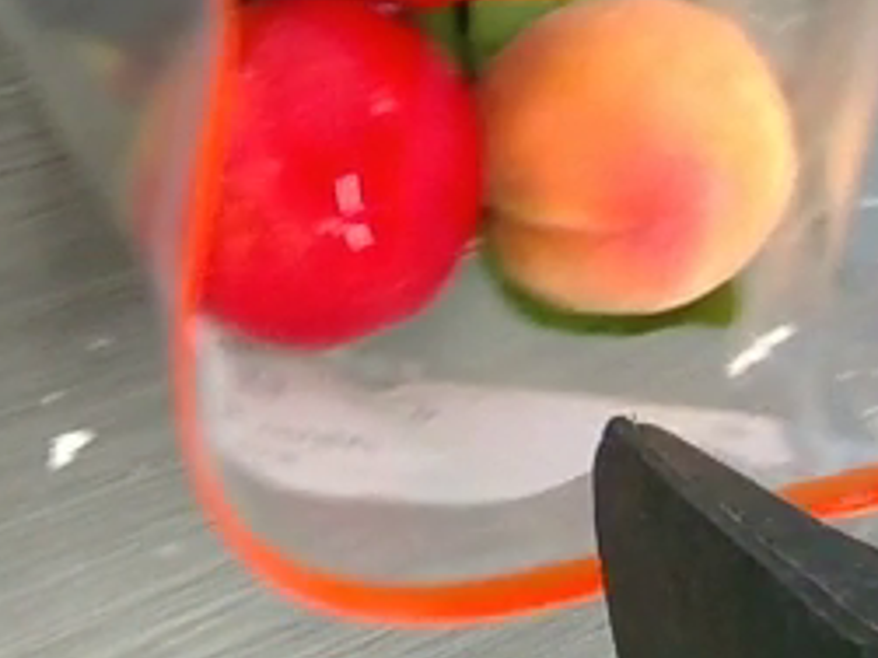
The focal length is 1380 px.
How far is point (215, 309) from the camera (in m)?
0.285
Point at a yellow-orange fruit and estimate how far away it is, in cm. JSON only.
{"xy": [638, 106], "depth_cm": 28.5}
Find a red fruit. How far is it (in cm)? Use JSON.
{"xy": [348, 173], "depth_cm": 27.2}
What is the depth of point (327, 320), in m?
0.284
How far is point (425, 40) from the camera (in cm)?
29.3
